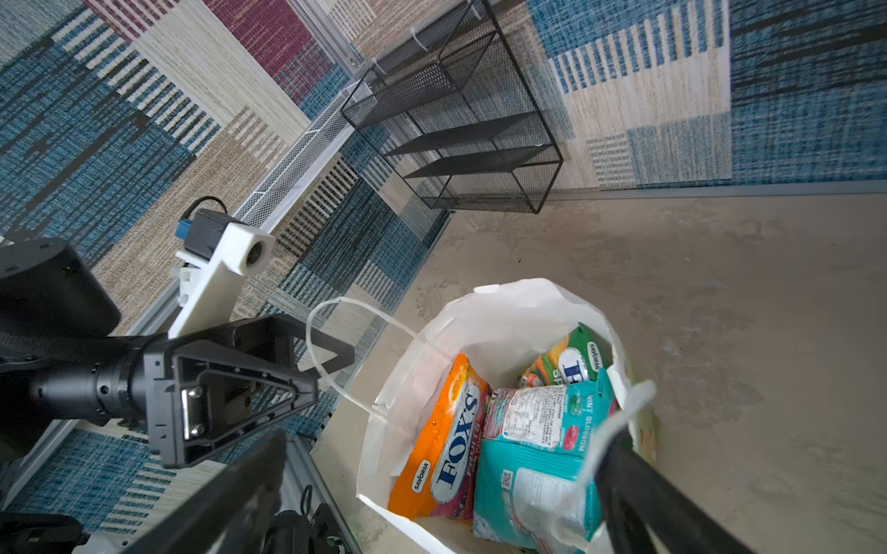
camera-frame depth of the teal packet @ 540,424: 25 centimeters
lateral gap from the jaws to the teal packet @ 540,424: right: 8 centimeters
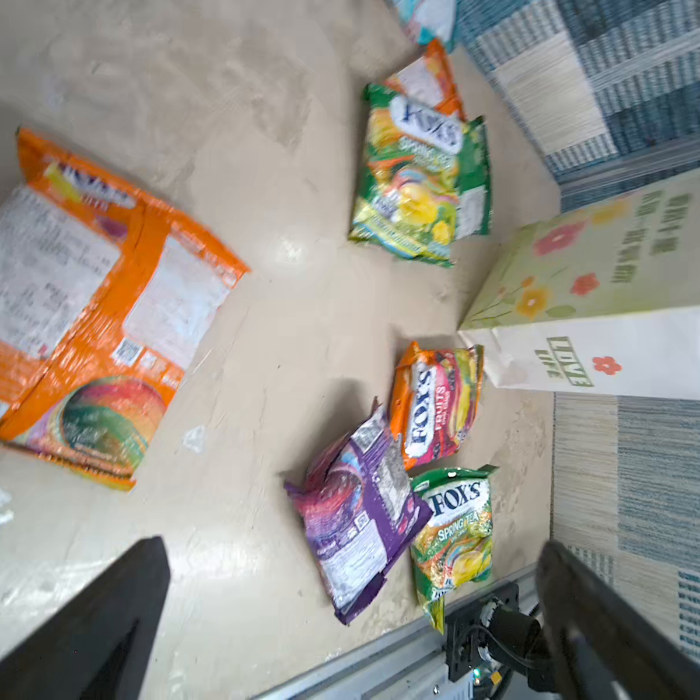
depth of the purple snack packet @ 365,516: 33 centimeters
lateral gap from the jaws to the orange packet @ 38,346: left: 14 centimeters
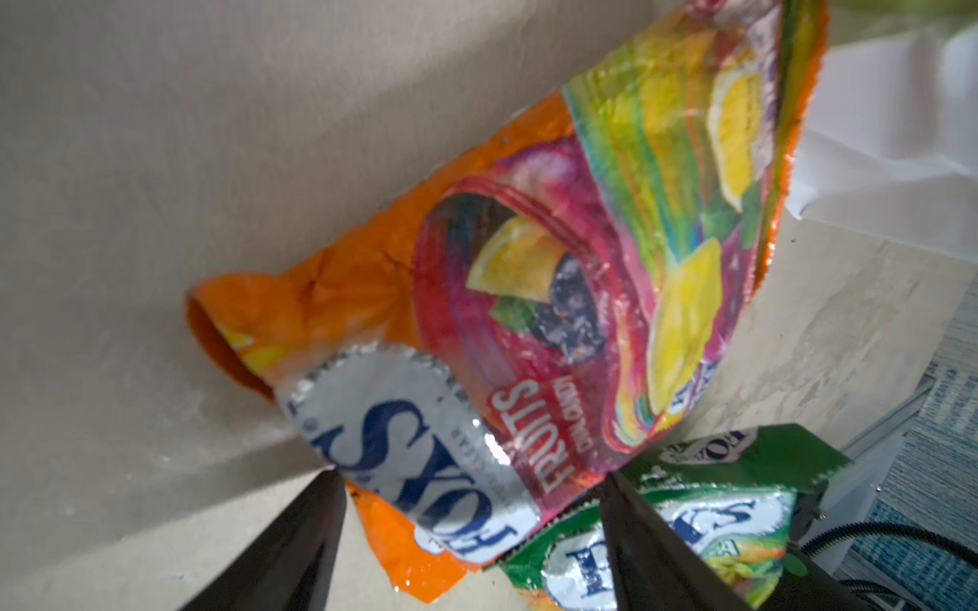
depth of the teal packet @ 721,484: 13 centimeters
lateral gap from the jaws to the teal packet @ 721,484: right: 9 centimeters
